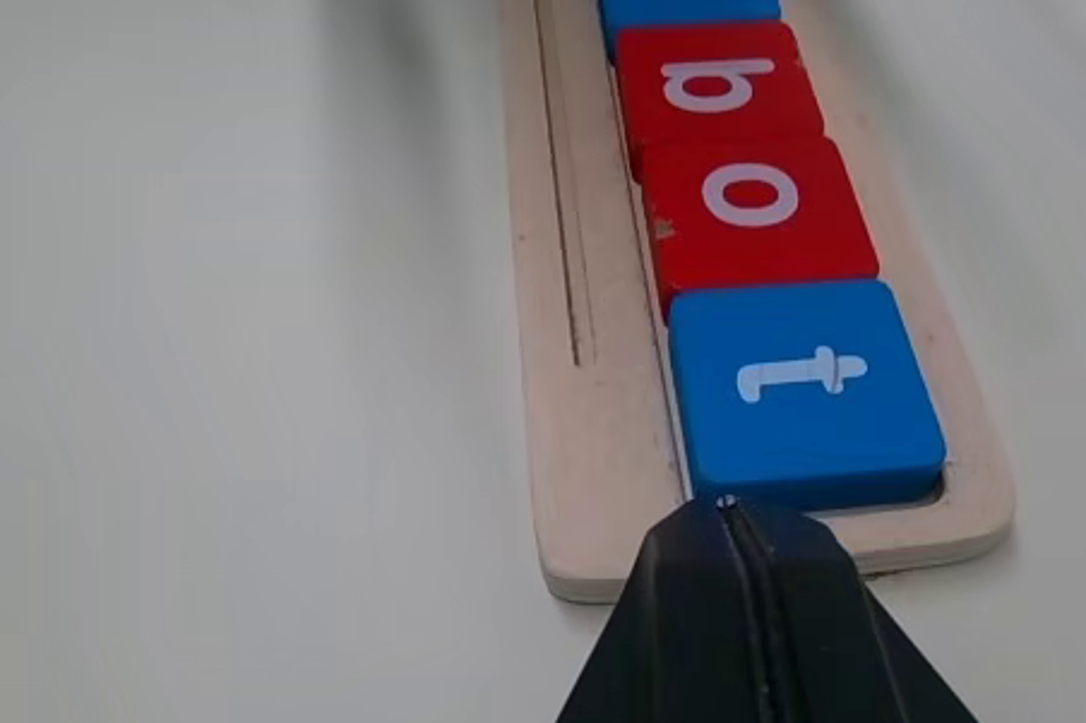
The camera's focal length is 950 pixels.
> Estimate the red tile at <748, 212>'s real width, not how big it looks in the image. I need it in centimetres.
about 3.3 cm
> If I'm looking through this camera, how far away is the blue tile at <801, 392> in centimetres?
about 12.5 cm
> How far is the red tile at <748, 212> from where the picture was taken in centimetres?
about 14.4 cm
